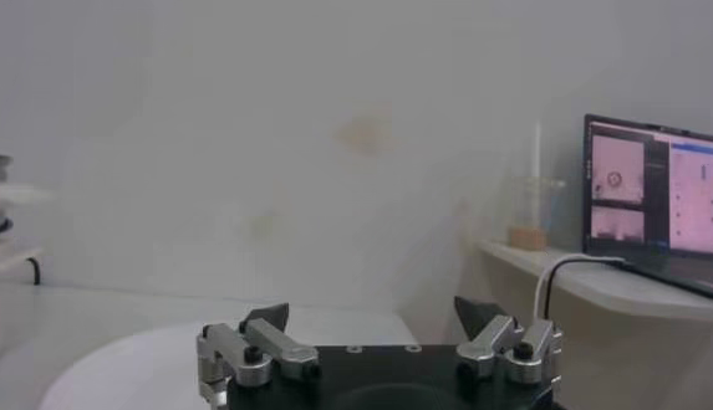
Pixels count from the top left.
The range from the camera to the spot at pixel (200, 118) is 699 millimetres.
The spot at pixel (21, 172) has a depth from the camera of 675 millimetres.
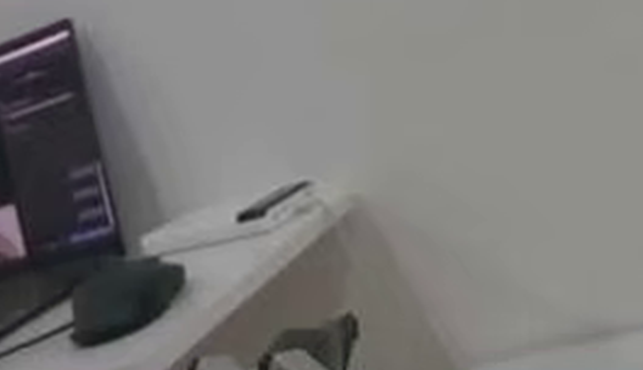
The range from the camera to the spot at pixel (490, 273) is 780 millimetres.
The spot at pixel (641, 139) has a depth from the camera of 684 millimetres.
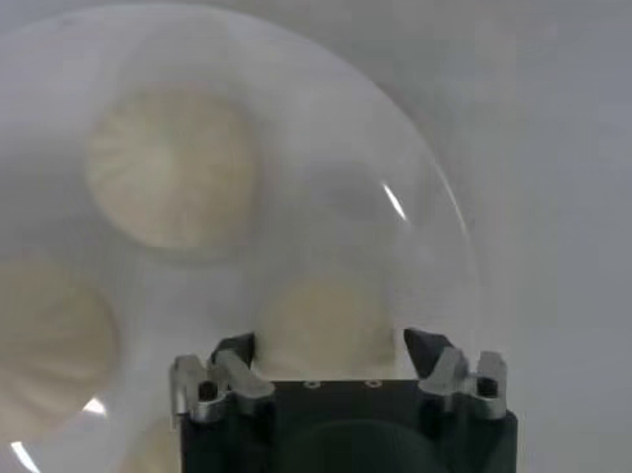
The range from the camera to the spot at pixel (464, 25) is 278 millimetres.
The spot at pixel (191, 206) has a depth from the camera of 220 millimetres.
